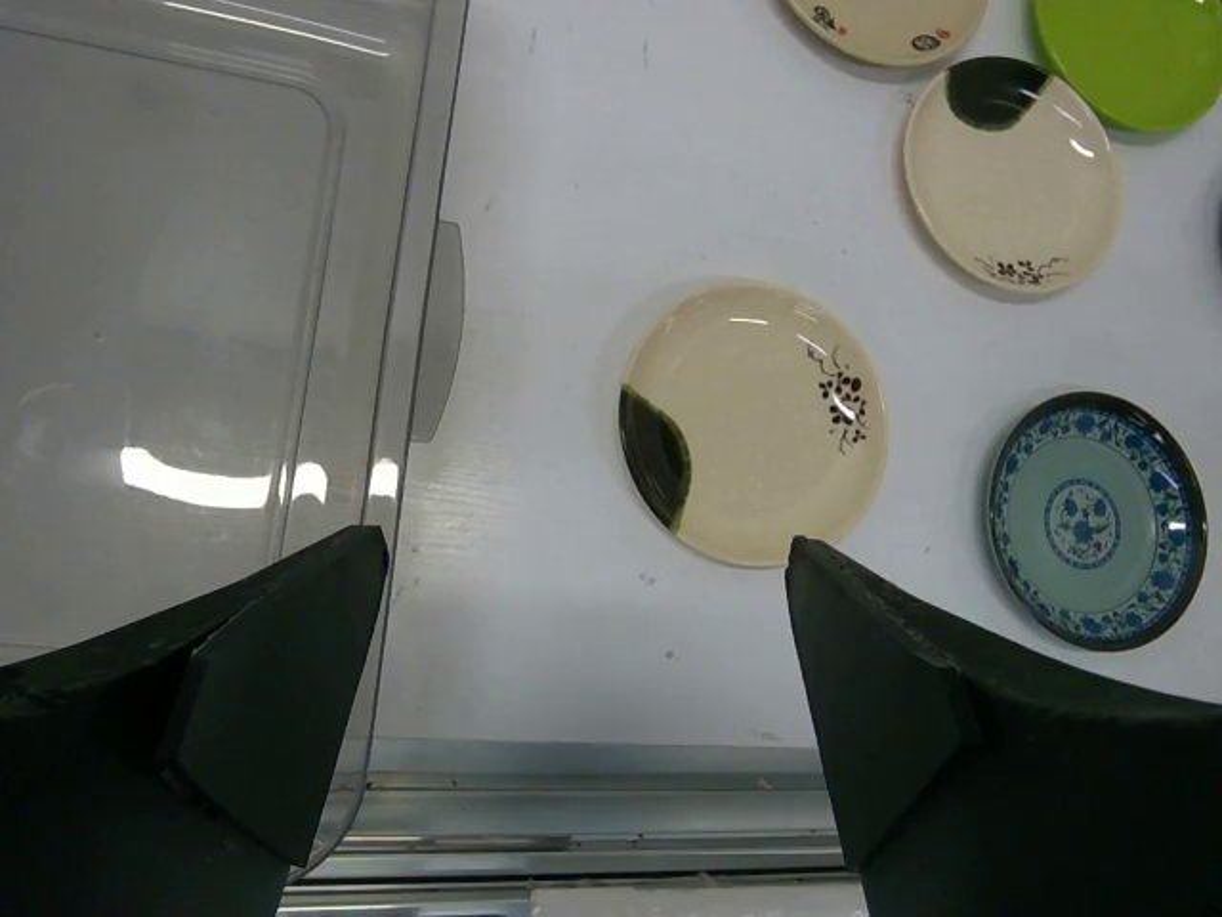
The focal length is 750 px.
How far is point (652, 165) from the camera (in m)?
0.417
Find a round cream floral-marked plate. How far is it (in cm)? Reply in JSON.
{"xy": [753, 419], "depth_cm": 41.1}
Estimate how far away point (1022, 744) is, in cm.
6.4
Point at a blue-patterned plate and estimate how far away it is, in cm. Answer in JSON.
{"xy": [1096, 505], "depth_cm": 44.8}
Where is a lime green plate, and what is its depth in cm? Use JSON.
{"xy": [1142, 58], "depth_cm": 49.5}
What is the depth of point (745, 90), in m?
0.436
